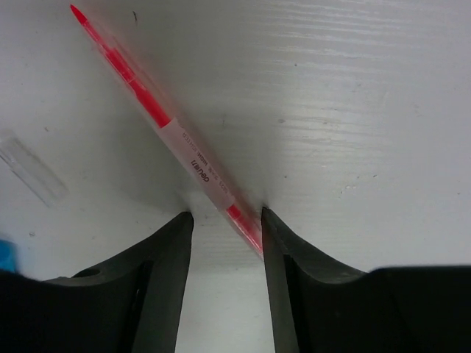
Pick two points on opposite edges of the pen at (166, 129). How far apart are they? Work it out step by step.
Real size ≈ 1.1 cm
Edge pixels: (159, 136), (178, 120)
Size in pixels = √((178 − 159)² + (136 − 120)²) = 25 px
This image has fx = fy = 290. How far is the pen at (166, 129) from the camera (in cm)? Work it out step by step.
Distance from the camera = focal length × real size ÷ size in pixels = 290 × 1.1 ÷ 25 = 12.8 cm
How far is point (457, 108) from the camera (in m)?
0.118
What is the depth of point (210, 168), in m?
0.130
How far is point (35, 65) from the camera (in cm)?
10.3
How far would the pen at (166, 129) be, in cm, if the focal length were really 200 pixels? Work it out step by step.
Distance from the camera = focal length × real size ÷ size in pixels = 200 × 1.1 ÷ 25 = 8.8 cm
